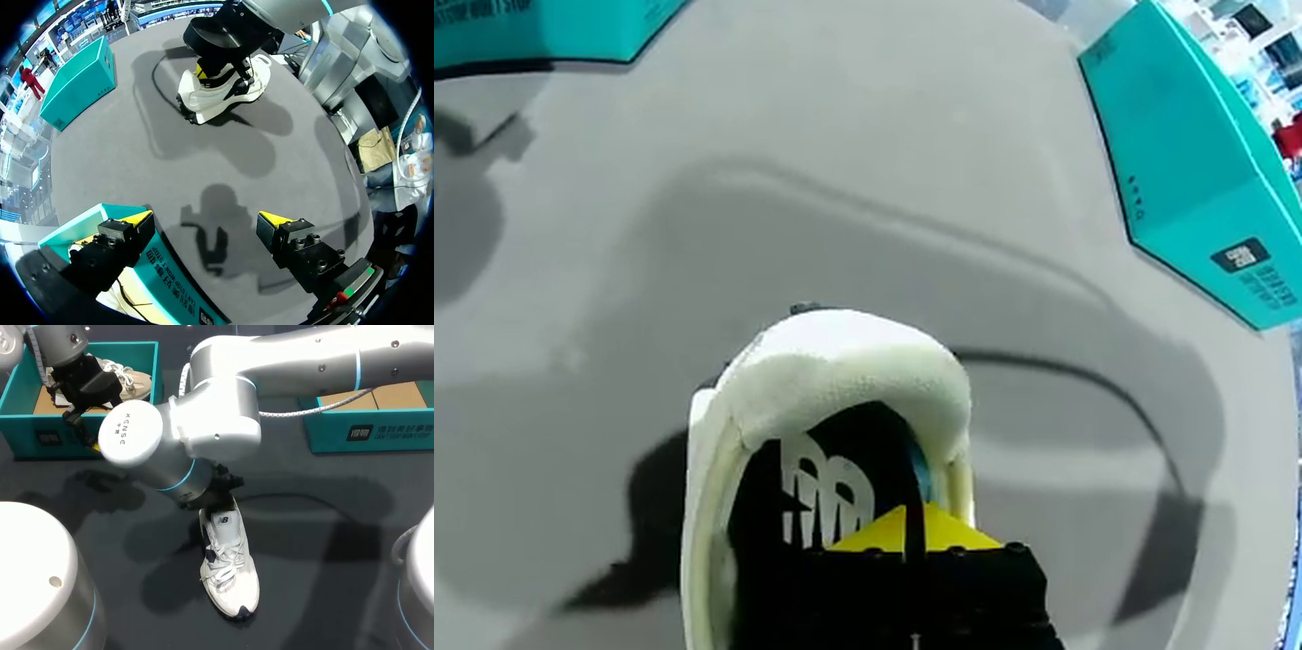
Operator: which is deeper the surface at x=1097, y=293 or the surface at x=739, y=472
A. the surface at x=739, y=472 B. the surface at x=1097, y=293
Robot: B.
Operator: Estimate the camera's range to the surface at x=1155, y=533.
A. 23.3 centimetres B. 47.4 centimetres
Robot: A.
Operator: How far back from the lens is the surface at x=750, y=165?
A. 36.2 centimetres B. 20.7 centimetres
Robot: B.
